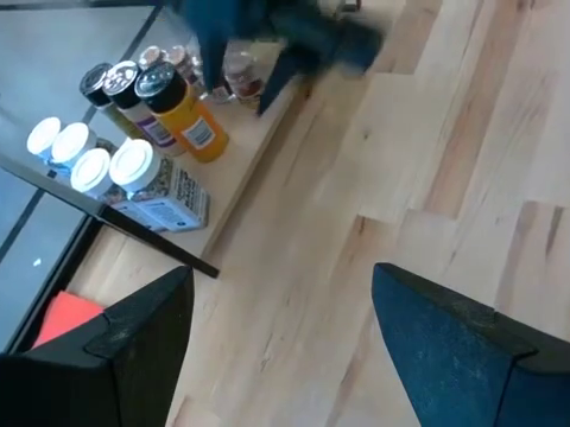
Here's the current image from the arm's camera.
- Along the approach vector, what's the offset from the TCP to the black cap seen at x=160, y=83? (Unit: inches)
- 10.8 inches.
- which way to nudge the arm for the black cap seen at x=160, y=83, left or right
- Left.
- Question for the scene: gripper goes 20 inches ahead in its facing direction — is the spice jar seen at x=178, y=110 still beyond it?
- Nope.
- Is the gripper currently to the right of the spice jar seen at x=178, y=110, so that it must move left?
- Yep.
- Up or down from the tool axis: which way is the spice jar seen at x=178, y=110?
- Up.
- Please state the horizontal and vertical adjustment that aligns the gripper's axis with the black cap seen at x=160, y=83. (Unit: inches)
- Left by 3.4 inches, then up by 2.0 inches.
